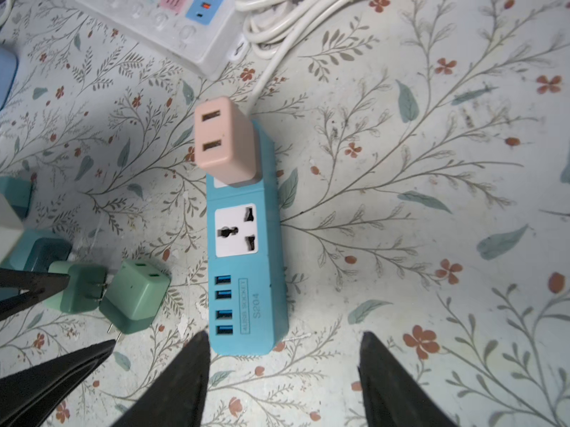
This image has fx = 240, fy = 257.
[request] What's the range from the camera to the point at x=315, y=300?
[reply] approx. 7.1 in
[request] So how far is the point at x=315, y=300 from the point at x=503, y=395?
[reply] approx. 4.6 in
[request] Can you tell how far the point at x=399, y=294 is from the camera?
[reply] approx. 6.5 in
[request] Say the depth of the point at x=406, y=306.
[reply] approx. 6.4 in
